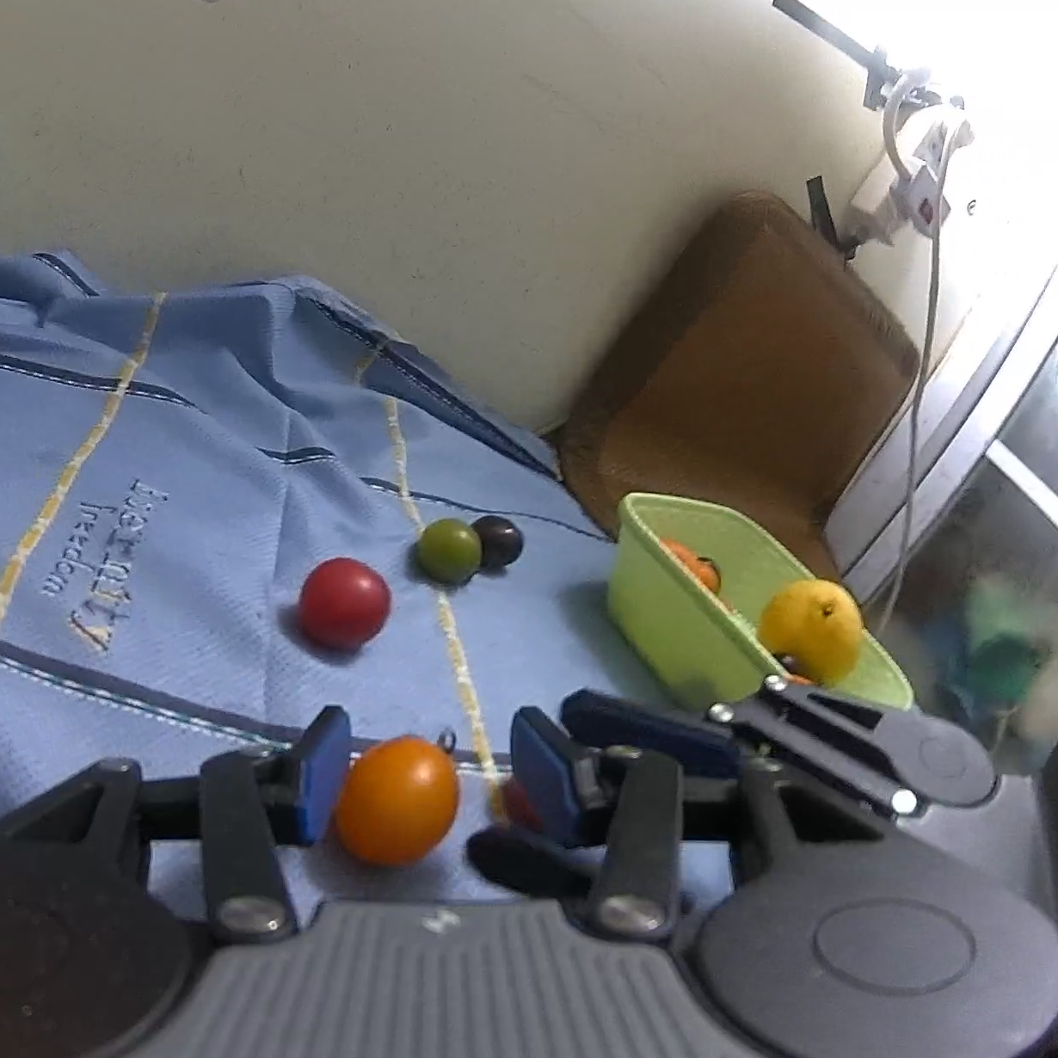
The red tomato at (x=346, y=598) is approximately three centimetres in width.
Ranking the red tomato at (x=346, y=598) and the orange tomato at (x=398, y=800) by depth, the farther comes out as the red tomato.
